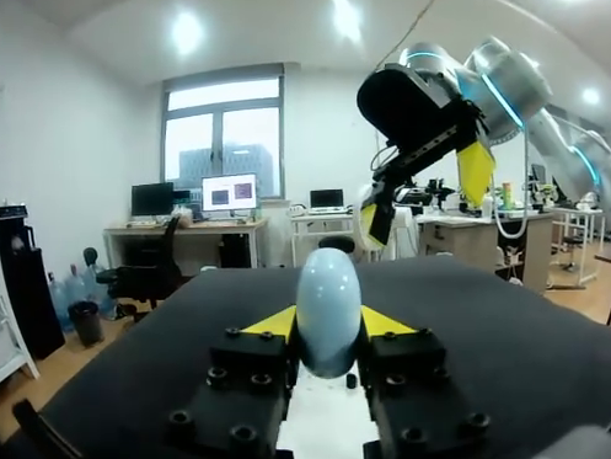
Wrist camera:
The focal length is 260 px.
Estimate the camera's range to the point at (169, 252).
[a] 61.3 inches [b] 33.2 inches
a
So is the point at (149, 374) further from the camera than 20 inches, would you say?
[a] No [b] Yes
a
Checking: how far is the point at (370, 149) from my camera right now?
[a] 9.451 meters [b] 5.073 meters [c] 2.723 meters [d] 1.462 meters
c
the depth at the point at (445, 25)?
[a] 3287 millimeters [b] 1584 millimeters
b
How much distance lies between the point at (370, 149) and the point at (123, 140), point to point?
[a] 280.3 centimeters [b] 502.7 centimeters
a
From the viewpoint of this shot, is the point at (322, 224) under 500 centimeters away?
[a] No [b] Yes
b
